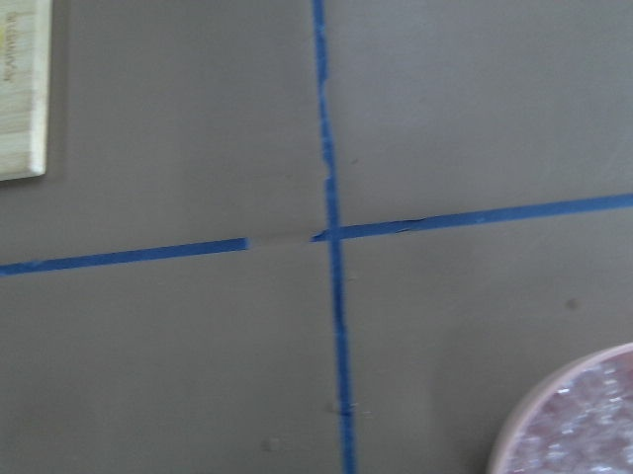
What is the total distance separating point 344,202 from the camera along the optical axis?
1.226 feet

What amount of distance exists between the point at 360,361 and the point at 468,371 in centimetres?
8.1

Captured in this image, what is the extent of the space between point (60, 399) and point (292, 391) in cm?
19.7

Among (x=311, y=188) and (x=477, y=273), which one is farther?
(x=311, y=188)

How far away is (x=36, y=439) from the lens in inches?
14.95

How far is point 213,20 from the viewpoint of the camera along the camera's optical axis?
414 mm

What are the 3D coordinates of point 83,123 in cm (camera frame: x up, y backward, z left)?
(10.2, -41.6, 21.3)

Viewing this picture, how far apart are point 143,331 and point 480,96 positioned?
33.8 cm

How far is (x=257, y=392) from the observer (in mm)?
362

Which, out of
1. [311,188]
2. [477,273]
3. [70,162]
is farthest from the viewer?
[70,162]

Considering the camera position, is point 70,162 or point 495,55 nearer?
point 495,55

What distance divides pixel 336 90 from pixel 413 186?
10.6 centimetres

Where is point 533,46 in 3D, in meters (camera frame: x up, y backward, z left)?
(0.154, -0.371, -0.175)

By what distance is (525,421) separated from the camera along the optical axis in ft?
0.81

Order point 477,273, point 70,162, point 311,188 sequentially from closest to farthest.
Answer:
1. point 477,273
2. point 311,188
3. point 70,162

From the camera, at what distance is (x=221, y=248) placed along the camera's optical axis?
38.2 cm

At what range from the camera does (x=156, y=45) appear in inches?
16.44

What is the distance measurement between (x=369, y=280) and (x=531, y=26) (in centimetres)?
24.8

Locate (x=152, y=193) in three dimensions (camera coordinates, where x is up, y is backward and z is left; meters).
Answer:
(0.037, -0.397, 0.143)

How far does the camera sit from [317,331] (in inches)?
14.26

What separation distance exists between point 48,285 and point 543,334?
1.336ft

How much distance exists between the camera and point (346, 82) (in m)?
0.39
